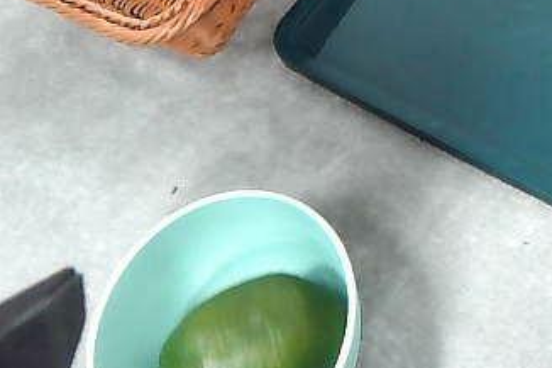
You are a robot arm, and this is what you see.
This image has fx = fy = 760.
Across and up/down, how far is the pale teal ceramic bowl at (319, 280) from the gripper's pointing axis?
Left 0.021 metres, down 0.130 metres.
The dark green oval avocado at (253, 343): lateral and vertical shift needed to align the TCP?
Left 0.045 metres, down 0.128 metres.
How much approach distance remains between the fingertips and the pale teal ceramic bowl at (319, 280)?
0.195 metres.
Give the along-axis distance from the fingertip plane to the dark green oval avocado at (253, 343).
0.148 metres.
